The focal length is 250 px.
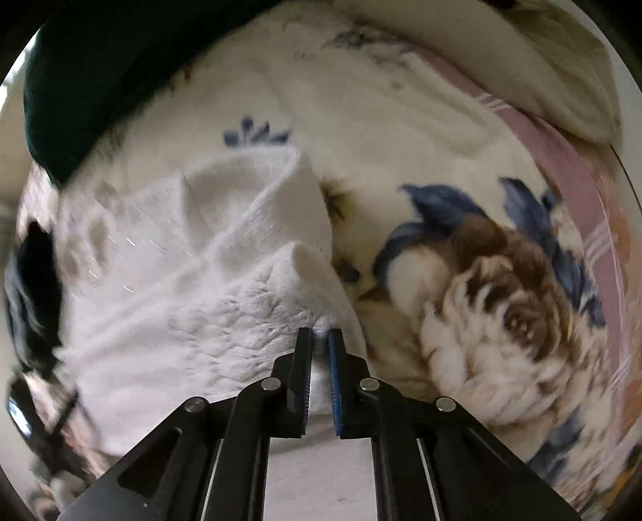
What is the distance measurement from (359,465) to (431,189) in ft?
0.679

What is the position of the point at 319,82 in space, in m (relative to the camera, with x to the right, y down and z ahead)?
(0.001, -0.167, 0.176)

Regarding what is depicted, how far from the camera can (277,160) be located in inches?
5.46

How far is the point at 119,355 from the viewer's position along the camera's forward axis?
0.173m

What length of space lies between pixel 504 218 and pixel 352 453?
0.659 ft

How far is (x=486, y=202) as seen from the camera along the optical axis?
0.142 meters

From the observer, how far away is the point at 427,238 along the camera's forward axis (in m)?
0.151

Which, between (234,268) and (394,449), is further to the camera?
(234,268)

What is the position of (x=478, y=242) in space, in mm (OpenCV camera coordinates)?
(108, -18, 142)

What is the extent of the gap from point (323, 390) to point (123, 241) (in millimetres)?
235

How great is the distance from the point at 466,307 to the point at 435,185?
86mm

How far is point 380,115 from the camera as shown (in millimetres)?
163

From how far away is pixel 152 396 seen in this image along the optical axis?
16.4 cm

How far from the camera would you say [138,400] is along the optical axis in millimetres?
170

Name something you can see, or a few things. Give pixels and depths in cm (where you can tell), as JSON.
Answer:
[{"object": "cream pillow", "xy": [522, 52]}, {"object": "pink striped sheet", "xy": [582, 209]}, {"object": "blanket", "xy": [482, 281], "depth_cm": 13.9}, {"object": "dark green cloth", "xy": [100, 80]}]

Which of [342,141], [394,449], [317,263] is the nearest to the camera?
[394,449]

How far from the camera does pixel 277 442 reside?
0.150m

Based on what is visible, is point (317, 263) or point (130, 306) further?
point (130, 306)
